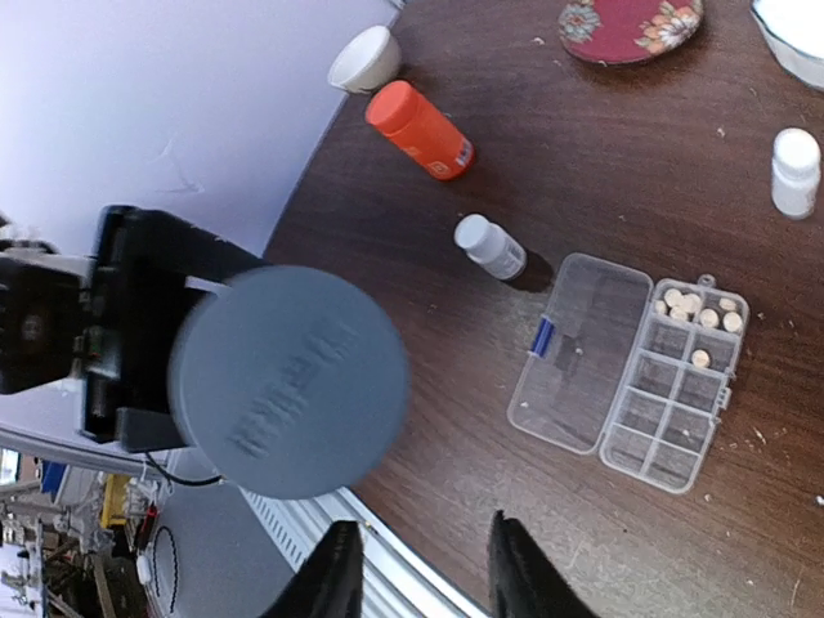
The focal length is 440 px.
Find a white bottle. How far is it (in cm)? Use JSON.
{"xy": [491, 247], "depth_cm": 32.3}
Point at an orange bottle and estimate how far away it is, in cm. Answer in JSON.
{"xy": [399, 110], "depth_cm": 35.9}
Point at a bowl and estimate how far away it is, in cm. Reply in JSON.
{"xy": [367, 63], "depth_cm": 52.8}
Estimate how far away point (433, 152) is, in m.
0.404
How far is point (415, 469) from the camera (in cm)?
35.7
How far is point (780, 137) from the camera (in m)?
0.188
